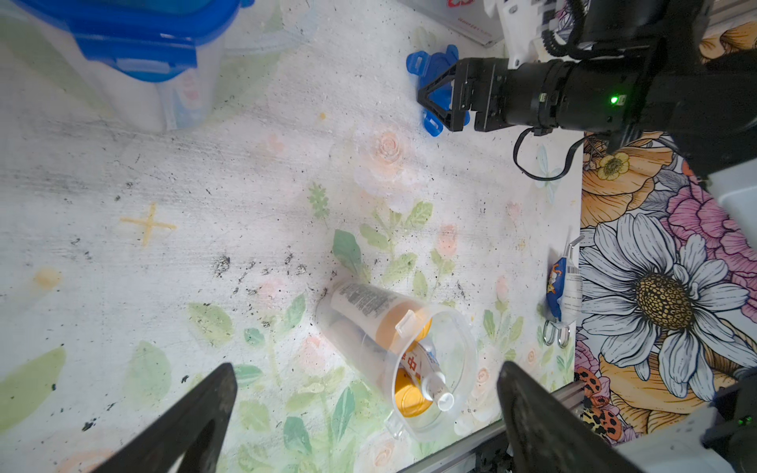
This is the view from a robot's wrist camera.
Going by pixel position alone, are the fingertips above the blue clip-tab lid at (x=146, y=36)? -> no
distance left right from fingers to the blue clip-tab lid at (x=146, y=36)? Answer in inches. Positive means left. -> 3.0
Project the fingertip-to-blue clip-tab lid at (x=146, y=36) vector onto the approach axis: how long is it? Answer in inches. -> 1.9
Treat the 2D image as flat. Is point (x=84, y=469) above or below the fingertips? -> below
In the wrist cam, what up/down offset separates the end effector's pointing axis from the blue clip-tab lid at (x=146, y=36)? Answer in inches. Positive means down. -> -4.0
